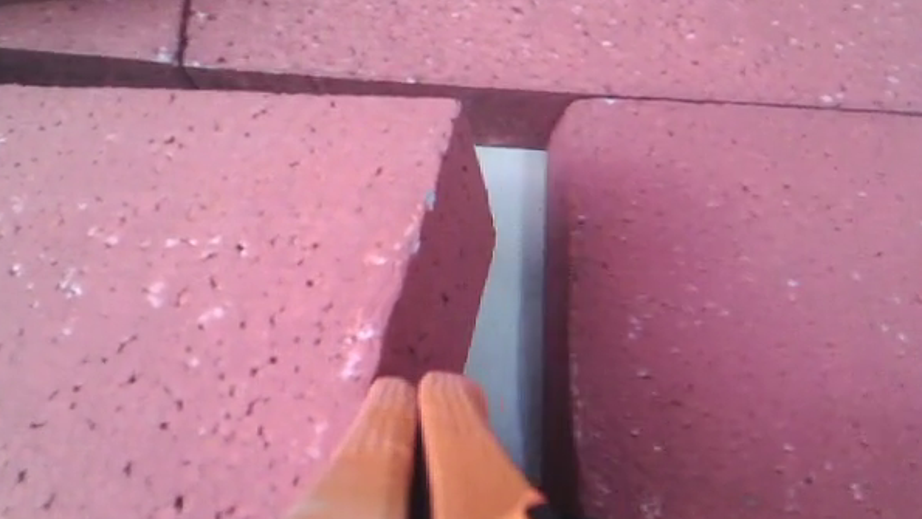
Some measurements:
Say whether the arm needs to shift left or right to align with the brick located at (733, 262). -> From what I can see, right.
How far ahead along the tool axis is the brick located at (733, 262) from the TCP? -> Close to 87 millimeters.
